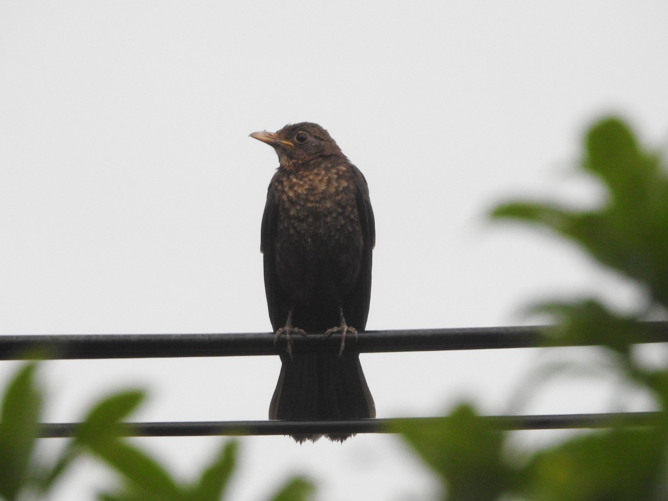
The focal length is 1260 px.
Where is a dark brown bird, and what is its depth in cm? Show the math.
Position in the image: (317, 274)
Opposite edges: (307, 122), (330, 437)
Span in the image = √((330 − 307)² + (437 − 122)²) = 316 px
Real span ≈ 23.5 cm
Depth = focal length × real span / span in the image = 1260 × 23.5 / 316 = 93.7 cm
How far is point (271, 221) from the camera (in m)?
0.950
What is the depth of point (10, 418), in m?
0.422
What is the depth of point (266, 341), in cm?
64.9
